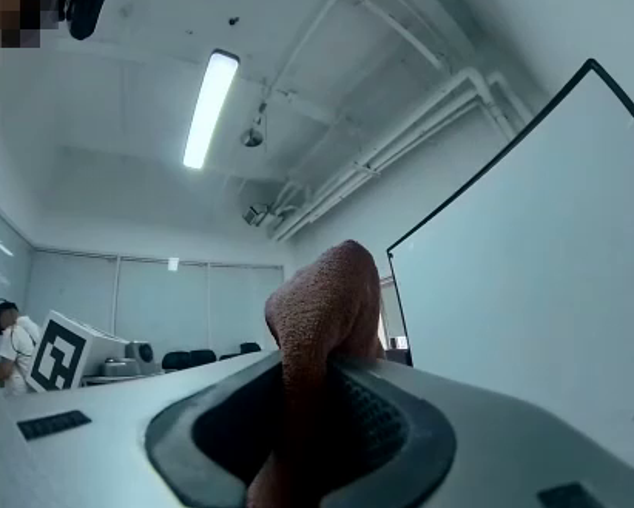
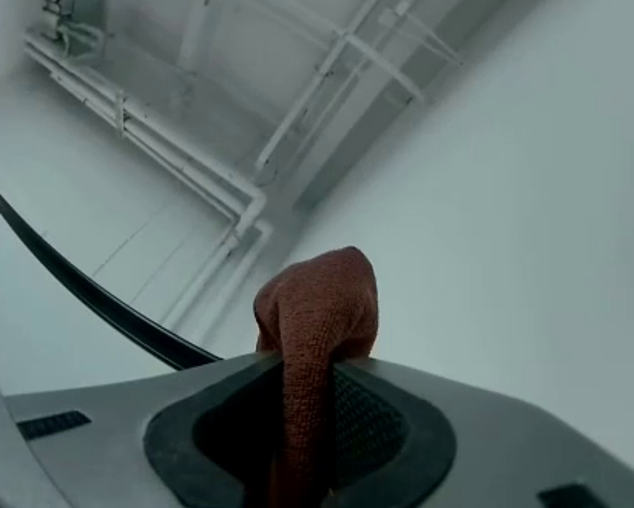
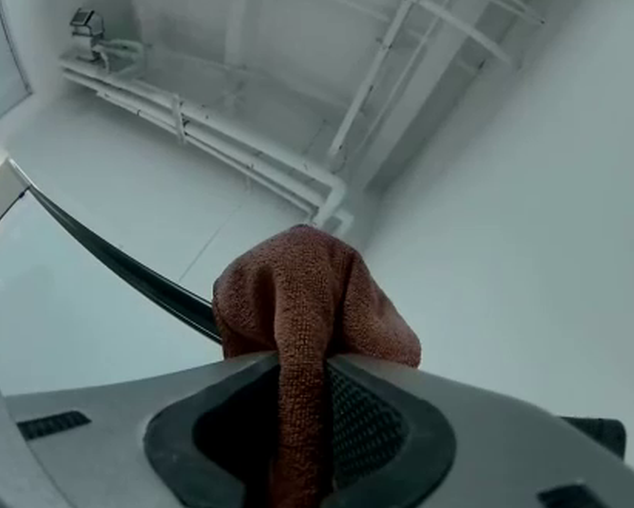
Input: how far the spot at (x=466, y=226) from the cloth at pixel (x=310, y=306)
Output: Around 0.83 m.
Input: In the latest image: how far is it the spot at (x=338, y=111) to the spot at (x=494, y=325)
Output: It comes to 1.96 m.
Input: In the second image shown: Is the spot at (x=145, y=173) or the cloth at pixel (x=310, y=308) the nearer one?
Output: The cloth at pixel (x=310, y=308), it seems.
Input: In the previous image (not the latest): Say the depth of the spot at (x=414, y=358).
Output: Depth: 0.35 m.
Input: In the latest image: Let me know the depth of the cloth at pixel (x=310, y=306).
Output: Around 0.10 m.
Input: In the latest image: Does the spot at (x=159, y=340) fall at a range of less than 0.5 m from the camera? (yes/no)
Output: no
